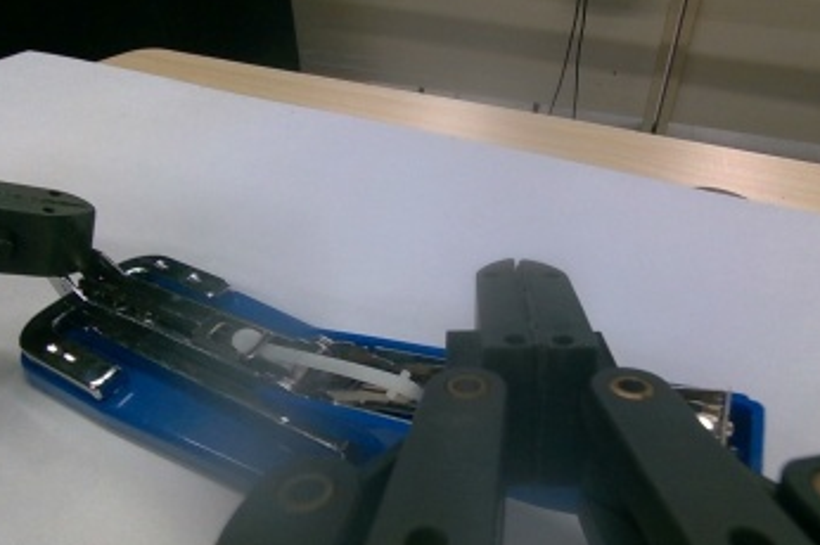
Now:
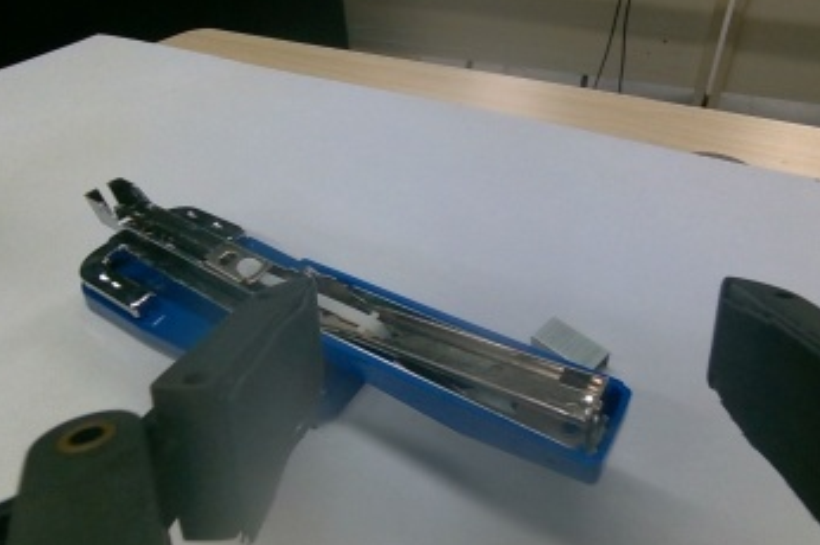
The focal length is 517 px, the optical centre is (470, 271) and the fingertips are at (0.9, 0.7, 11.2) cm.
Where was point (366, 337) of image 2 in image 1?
[399, 403]
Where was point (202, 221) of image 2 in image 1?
[174, 273]
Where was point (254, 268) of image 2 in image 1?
[252, 341]
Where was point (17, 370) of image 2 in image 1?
out of view
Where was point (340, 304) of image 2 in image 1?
[364, 368]
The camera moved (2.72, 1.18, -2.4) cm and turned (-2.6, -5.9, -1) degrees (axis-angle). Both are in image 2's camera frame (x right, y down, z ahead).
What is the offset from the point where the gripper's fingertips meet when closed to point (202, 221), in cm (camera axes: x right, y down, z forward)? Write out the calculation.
Match in image 1: (174, 273)
Lens distortion: small
With the camera's turn undone = (174, 273) rotated by (2.6, 5.9, 1) degrees = (241, 246)
Disparity in x = 241 − 202 = 39 px
Pixels from centre = 241 − 470 = -229 px
Depth = (focal length × move right − pixels from centre × move ahead) / disparity = (517 × 2.72 − (-229) × (-2.4)) / 39 = (1406.24 − 549.6) / 39 = 856.64 / 39 = 22.0 cm
Right of the camera ≈ -11.5 cm
Down from the camera ≈ -2.2 cm
Offset = (right, down, depth) − fingertips = (-11.5, -2.2, 22.0) − (0.9, 0.7, 11.2) = (-12.4, -2.9, 10.8) cm
Between the fingers? no
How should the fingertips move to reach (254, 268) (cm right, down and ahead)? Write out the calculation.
Match in image 1: (252, 341)
Lens distortion: small
With the camera's turn undone = (252, 341) rotated by (2.6, 5.9, 1) degrees = (312, 312)
Disparity in x = 312 − 254 = 58 px
Pixels from centre = 312 − 470 = -158 px
Depth = (focal length × move right − pixels from centre × move ahead) / disparity = (517 × 2.72 − (-158) × (-2.4)) / 58 = (1406.24 − 379.2) / 58 = 1027.04 / 58 = 17.7 cm
Right of the camera = (x − centre x) × depth / focal length = (254 − 470) × 17.7 / 517 = -7.4 cm
Down from the camera = (y − centre y) × depth / focal length = (268 − 271) × 17.7 / 517 = -0.1 cm
Offset = (right, down, depth) − fingertips = (-7.4, -0.1, 17.7) − (0.9, 0.7, 11.2) = (-8.3, -0.8, 6.5) cm
Between the fingers? no
